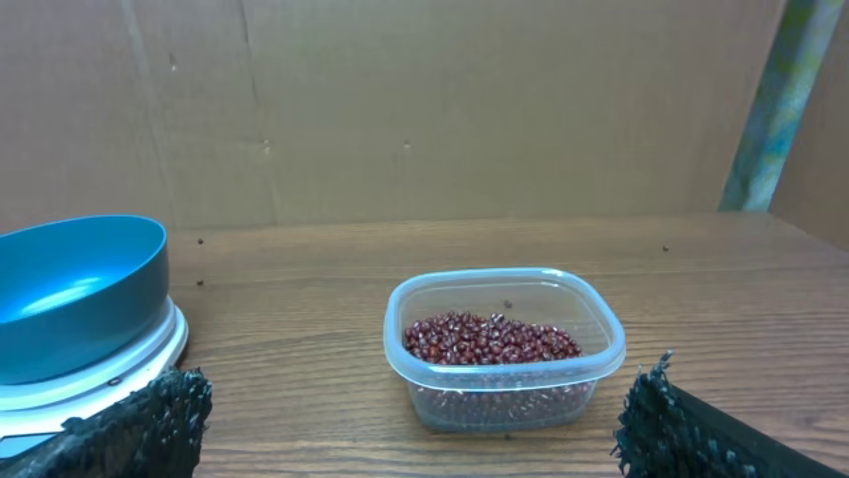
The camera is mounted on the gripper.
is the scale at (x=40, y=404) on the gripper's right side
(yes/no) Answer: no
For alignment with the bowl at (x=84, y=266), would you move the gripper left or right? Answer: left
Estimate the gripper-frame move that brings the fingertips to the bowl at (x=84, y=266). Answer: left 31.3 cm, then down 11.7 cm, then forward 27.3 cm
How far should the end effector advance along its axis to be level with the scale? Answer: 14.2 cm
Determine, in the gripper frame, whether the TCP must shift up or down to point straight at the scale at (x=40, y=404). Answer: down
